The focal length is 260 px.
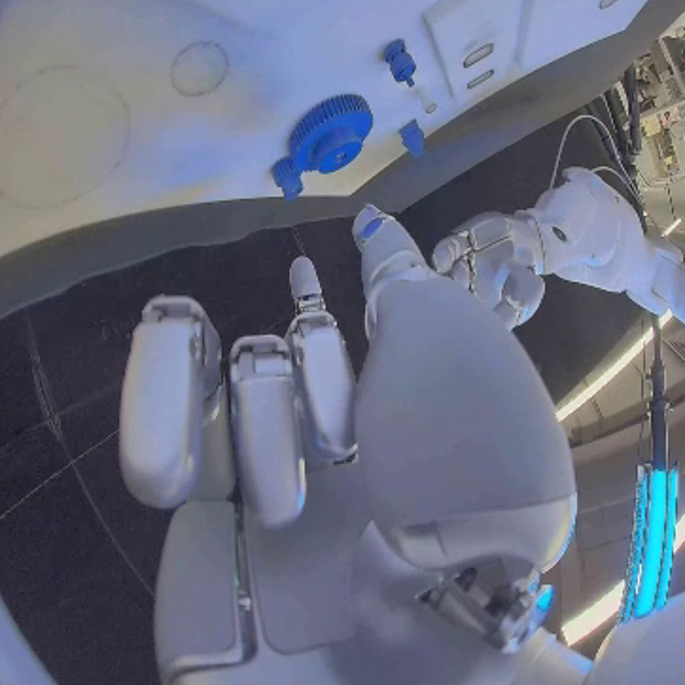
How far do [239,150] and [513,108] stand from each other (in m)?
0.36

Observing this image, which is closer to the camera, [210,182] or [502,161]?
[210,182]

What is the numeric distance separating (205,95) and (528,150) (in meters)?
0.70

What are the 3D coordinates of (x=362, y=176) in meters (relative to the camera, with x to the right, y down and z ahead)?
(0.022, -0.164, 0.287)

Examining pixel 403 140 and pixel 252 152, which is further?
pixel 403 140

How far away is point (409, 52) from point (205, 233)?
20.7 centimetres

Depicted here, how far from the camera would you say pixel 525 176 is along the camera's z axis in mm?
478

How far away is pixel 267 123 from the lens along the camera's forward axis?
0.12 meters

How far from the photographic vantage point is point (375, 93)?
0.453 ft

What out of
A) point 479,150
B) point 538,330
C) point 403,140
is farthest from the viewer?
point 538,330

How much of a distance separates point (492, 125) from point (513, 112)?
1.52 inches

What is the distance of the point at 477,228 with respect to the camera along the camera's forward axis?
208 mm

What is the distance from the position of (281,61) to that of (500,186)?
25.19 inches

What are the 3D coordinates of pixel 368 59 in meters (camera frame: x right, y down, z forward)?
(0.010, -0.124, 0.105)

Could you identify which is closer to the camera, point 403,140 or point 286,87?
point 286,87

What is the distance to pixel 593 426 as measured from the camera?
82.81 inches

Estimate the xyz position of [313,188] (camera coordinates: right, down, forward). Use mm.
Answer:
(-34, -130, 251)

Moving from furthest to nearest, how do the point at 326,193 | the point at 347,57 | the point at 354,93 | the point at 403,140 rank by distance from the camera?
the point at 326,193, the point at 403,140, the point at 354,93, the point at 347,57

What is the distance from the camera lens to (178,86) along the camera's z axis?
69mm

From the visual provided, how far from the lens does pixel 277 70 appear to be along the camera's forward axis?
0.293ft

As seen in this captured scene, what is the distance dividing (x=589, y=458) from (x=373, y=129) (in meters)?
3.57

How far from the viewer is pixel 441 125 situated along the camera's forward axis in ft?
0.75

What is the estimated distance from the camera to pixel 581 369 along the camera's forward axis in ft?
3.22
